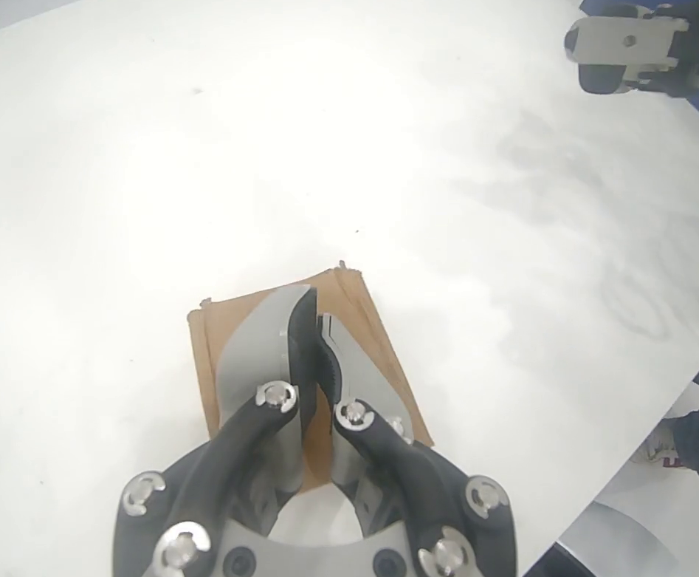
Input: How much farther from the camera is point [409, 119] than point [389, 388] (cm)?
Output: Approximately 22.6 cm.
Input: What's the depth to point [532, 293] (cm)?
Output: 26.8 cm, roughly.
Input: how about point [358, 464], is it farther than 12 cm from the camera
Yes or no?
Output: No.
